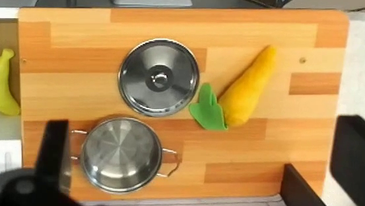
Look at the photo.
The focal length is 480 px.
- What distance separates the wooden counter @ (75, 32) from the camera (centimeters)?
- 56.2 centimeters.
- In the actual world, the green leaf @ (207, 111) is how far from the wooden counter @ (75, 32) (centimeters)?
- 18.6 centimeters.
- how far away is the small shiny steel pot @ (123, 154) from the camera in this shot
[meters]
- 0.607 meters.
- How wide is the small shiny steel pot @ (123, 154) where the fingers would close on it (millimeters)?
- 101 millimeters.
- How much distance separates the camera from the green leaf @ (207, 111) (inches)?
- 23.3 inches.
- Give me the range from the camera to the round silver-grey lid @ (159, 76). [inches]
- 22.9 inches.
